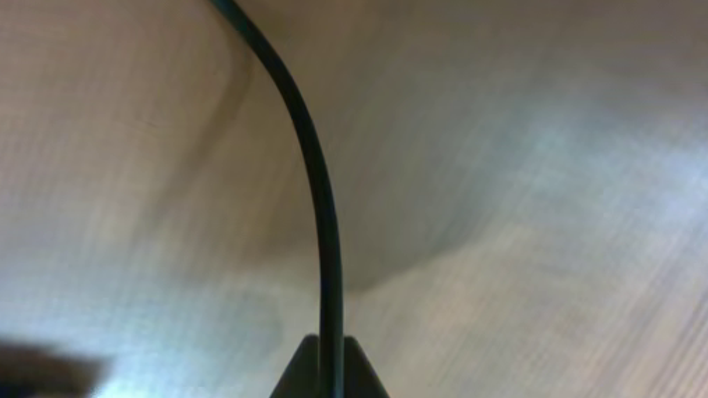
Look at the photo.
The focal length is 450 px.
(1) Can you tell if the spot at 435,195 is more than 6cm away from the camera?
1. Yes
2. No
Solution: 1
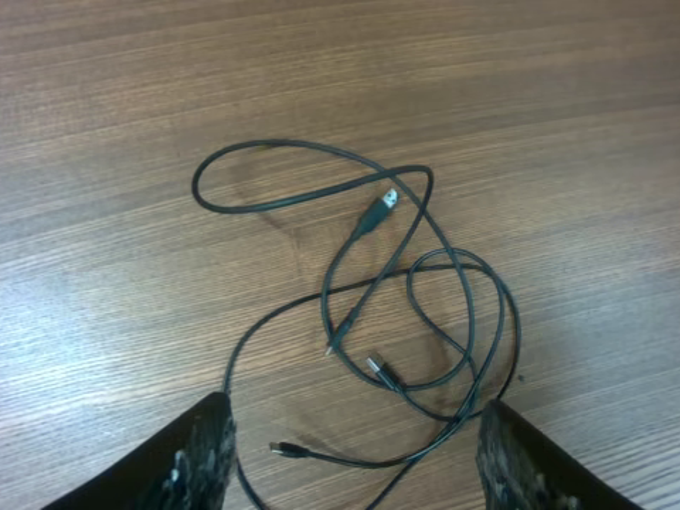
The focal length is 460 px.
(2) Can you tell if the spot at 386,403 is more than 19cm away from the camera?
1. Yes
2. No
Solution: 1
